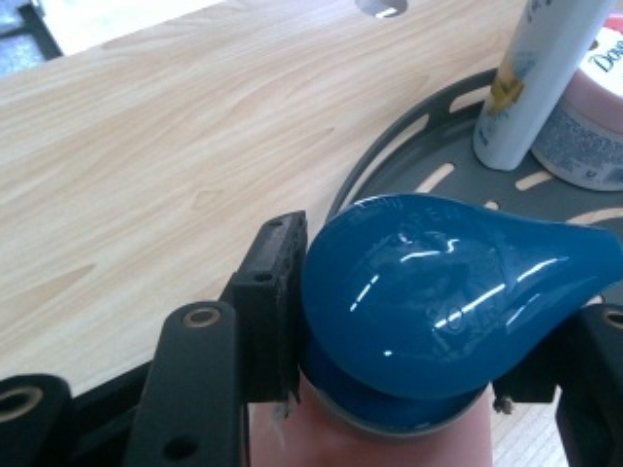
Q: Which side of centre would the glossy blue teardrop cap located at [444, 279] appear on in a copy of this photo wrongly mirrored left-to-right once, left or right? Return JSON.
A: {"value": "left"}
Q: If you stood in front of the camera looking at it, would the glossy blue teardrop cap located at [444, 279] be on your right? Return JSON.
A: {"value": "no"}
